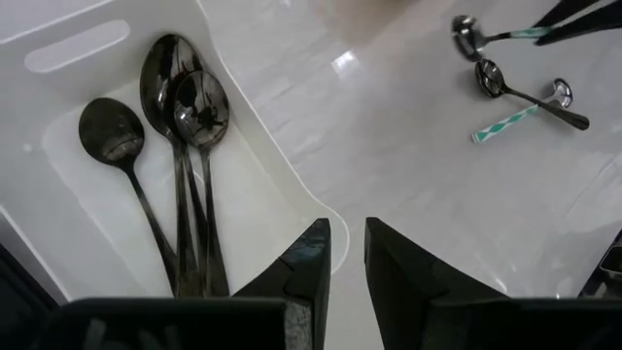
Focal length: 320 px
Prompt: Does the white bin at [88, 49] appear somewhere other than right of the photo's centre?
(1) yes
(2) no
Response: 1

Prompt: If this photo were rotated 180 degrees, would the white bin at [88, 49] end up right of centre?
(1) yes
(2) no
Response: 1

